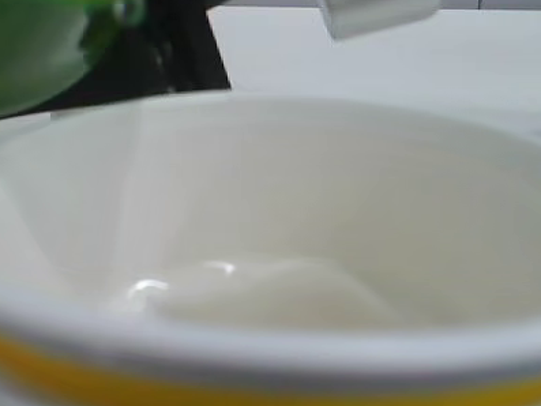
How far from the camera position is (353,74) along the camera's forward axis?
0.465 meters

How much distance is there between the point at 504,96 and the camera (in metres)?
0.416

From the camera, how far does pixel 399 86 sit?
439 mm

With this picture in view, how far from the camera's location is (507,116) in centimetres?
38.6

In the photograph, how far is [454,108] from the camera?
40.2 centimetres

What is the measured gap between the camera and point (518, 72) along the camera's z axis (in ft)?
1.472

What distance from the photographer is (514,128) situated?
0.370 metres

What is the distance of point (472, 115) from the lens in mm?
390
